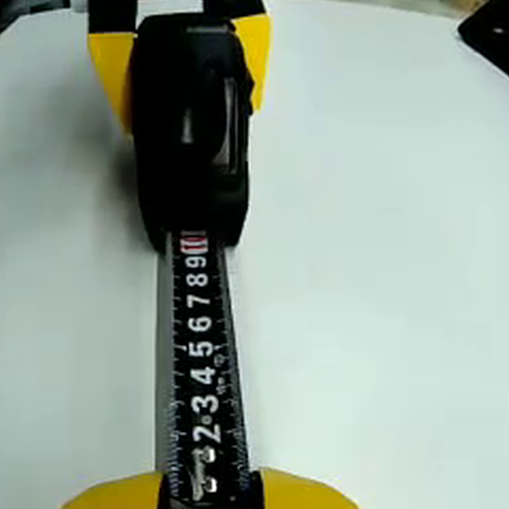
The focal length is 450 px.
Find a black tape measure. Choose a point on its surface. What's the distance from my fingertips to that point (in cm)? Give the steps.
Where the fingertips would meet: pixel (222, 456), depth ≈ 12.5 cm
Black tape measure: pixel (208, 469), depth ≈ 11.7 cm
Forward = object depth - fingertip depth = 11.7 - 12.5 = -0.8 cm
Right of the fingertips ≈ -0.4 cm
Down from the fingertips ≈ 0.0 cm
Straight-line distance = sqrt(forward^2 + right^2 + down^2) = sqrt((-0.8)^2 + (-0.4)^2 + 0.0^2) = 0.9 cm
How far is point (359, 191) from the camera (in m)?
0.226
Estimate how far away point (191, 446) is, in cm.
12.2
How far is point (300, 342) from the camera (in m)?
0.164
